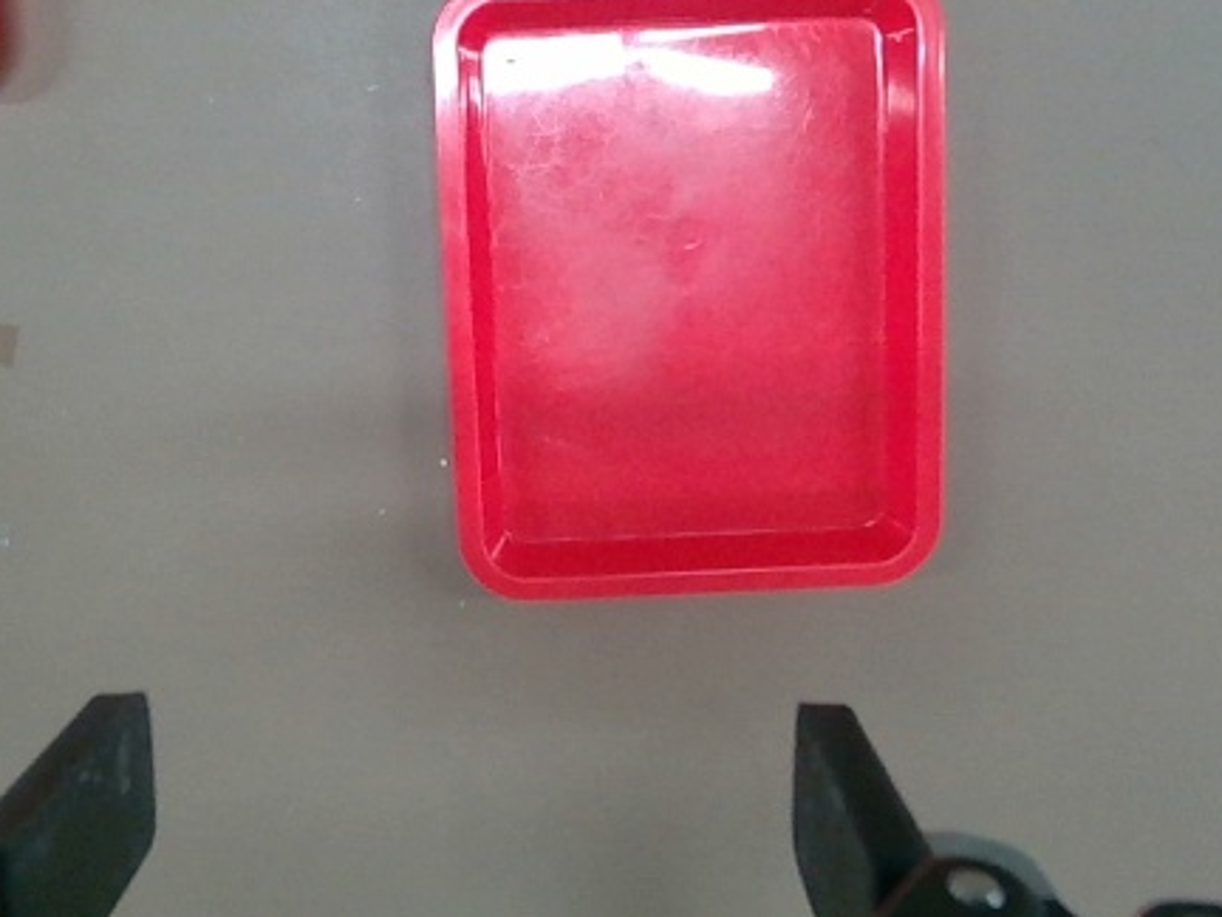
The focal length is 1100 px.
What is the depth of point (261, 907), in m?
0.655
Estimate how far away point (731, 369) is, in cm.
61.4
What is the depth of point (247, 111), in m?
0.596
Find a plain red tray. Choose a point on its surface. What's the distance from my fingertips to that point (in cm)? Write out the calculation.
Where the fingertips would meet: pixel (483, 725), depth ≈ 16.4 cm
Plain red tray: pixel (691, 154), depth ≈ 59.9 cm
Ahead = object depth − fingertip depth = 59.9 − 16.4 = 43.5 cm
Right of the fingertips ≈ 8.5 cm
Down from the fingertips ≈ -15.4 cm
Distance = √(ahead² + right² + down²) = √(43.5² + 8.5² + (-15.4)²) = 46.9 cm
